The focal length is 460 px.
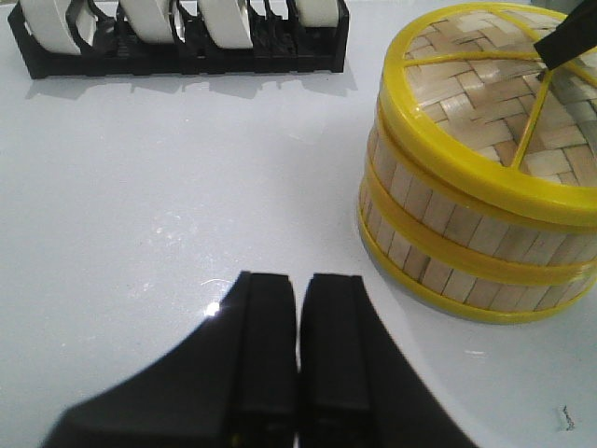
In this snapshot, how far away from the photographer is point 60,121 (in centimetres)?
52.3

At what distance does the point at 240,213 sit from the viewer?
1.444 feet

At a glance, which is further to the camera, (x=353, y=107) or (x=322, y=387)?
(x=353, y=107)

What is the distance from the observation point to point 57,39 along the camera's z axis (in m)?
0.55

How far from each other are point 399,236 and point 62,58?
0.47 meters

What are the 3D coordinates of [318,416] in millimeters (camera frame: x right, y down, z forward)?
(3, 33, 71)

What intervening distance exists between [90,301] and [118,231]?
72 millimetres

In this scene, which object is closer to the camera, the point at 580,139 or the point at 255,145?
the point at 580,139

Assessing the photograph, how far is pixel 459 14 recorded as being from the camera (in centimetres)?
37.9

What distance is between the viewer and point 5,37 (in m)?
0.64

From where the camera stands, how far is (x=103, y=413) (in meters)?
0.06

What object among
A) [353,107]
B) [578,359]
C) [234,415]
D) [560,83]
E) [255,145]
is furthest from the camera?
[353,107]

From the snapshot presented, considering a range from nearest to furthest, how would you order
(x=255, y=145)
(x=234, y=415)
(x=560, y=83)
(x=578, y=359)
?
(x=234, y=415)
(x=560, y=83)
(x=578, y=359)
(x=255, y=145)

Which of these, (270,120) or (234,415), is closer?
(234,415)

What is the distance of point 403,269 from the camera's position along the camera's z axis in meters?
0.38

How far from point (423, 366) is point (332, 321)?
0.28 m

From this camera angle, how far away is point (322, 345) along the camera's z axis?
0.09 metres

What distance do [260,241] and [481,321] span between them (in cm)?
19.8

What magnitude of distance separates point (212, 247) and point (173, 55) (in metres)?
0.30

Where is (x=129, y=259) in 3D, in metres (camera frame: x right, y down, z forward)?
(-0.146, 0.049, 0.395)

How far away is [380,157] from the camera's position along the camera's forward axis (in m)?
0.36

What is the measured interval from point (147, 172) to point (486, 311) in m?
0.34

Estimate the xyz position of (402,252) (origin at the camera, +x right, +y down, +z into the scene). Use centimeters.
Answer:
(8.3, 4.0, 36.9)
